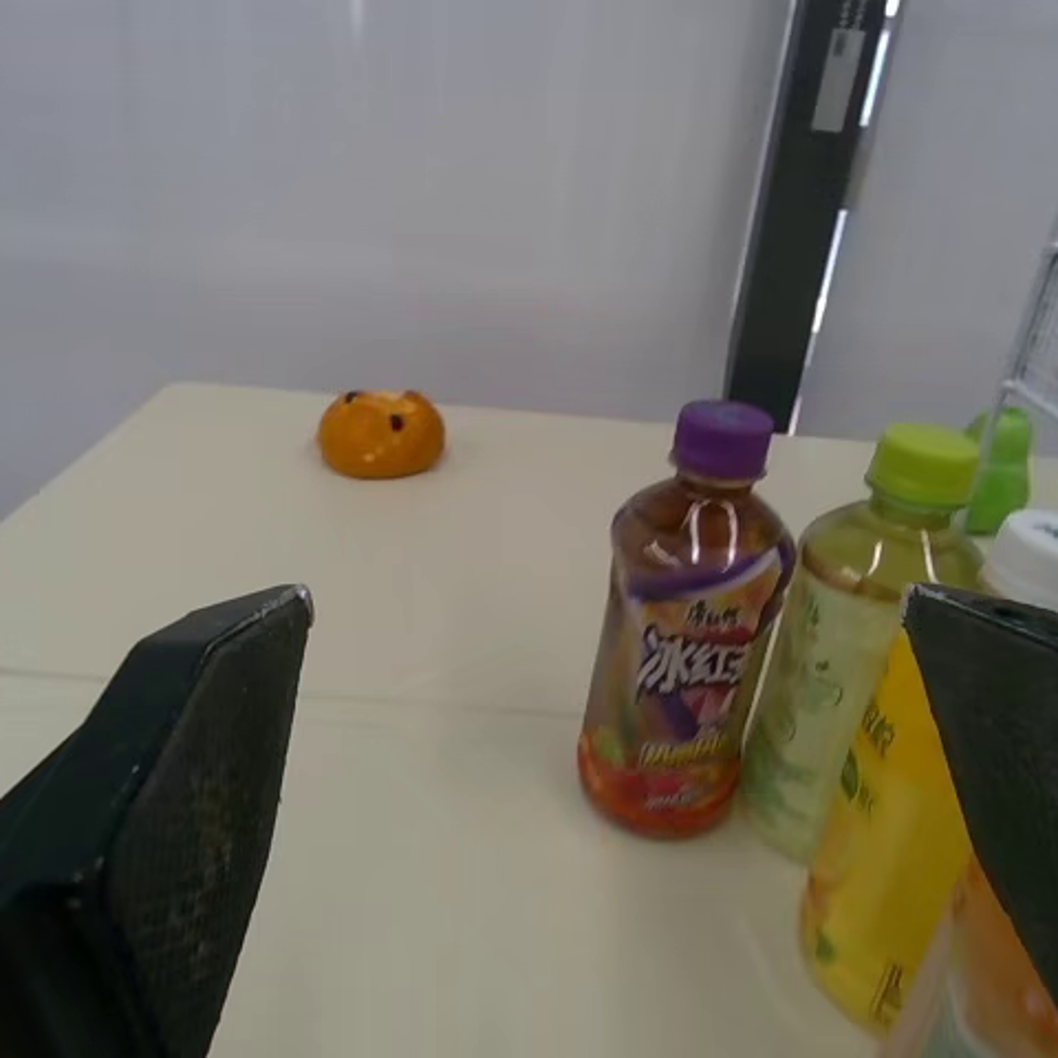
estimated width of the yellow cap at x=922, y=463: 2.8 centimeters.
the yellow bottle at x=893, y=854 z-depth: 23.3 centimeters.
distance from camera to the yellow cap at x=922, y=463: 25.6 centimeters.
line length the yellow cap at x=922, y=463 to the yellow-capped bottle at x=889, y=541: 2.6 centimeters.
